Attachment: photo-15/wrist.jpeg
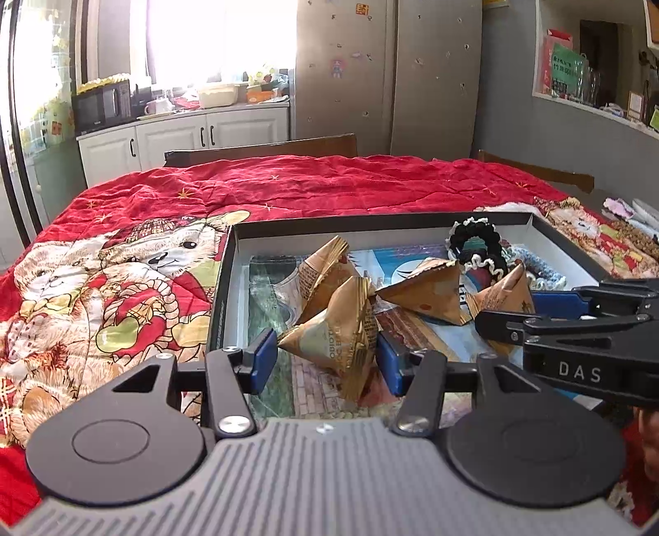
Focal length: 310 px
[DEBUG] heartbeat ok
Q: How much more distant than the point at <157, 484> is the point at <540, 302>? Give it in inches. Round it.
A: 5 in.
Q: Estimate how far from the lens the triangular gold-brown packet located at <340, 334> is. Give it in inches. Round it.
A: 5 in.
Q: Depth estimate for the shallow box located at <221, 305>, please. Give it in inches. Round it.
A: 7 in.
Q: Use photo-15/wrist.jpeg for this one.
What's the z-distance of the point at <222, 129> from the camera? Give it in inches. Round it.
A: 59 in.
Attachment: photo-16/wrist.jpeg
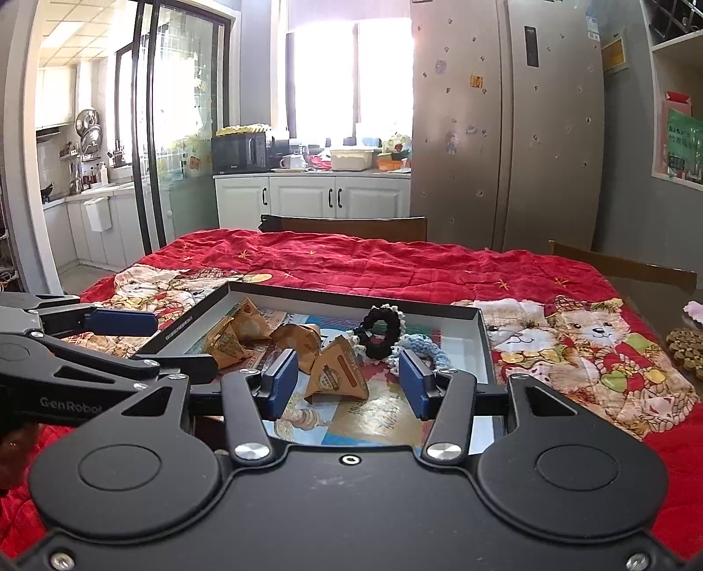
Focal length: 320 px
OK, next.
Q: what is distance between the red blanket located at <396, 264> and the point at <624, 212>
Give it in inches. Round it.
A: 47 in.
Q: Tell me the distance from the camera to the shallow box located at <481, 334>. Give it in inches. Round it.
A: 12 in.
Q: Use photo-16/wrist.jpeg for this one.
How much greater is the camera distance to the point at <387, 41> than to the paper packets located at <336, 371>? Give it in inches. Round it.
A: 62 in.
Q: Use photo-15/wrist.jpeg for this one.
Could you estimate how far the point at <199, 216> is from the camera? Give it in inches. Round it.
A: 13 in.
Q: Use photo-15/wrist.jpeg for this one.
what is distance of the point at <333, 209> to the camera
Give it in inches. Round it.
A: 14 in.
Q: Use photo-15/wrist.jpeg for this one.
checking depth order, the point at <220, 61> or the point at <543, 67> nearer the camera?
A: The point at <543, 67>.
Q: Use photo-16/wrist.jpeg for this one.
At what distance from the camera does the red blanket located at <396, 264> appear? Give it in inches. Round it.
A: 22 in.
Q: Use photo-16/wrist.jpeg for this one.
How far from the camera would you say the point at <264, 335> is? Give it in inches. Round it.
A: 13 in.
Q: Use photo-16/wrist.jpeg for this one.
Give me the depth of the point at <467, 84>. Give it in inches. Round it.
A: 46 in.
